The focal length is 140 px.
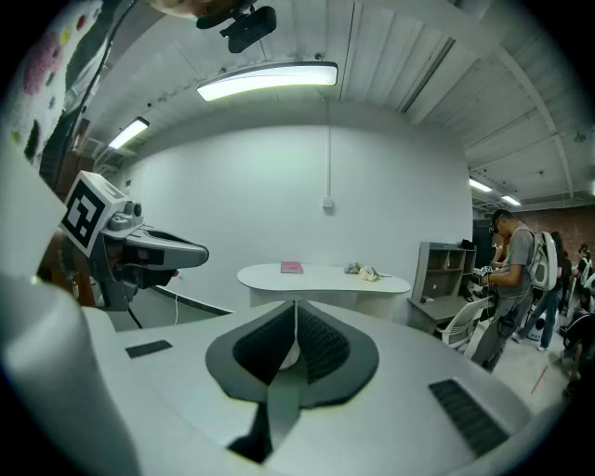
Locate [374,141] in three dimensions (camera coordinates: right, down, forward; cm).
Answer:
(74.9, -93.9, 115.3)

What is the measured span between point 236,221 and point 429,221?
196.6 centimetres

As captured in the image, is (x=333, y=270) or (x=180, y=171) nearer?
(x=333, y=270)

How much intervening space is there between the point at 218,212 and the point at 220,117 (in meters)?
1.25

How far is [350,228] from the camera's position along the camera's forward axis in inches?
47.78

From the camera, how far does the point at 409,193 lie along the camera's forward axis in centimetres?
113.9

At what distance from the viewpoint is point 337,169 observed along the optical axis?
3.947 feet

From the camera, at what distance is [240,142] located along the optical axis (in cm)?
129.1

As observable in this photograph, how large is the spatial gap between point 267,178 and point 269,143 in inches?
15.00

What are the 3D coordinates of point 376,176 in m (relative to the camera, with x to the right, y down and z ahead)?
(0.732, -0.560, 1.167)

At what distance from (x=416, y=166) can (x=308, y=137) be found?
1.16 metres

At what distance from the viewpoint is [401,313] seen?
118.8cm

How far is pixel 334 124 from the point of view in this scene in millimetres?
1186

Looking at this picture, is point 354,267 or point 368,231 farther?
point 368,231

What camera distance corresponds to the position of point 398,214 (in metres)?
1.16

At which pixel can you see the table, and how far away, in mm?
[320,276], 939 mm

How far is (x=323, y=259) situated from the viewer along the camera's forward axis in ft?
4.09
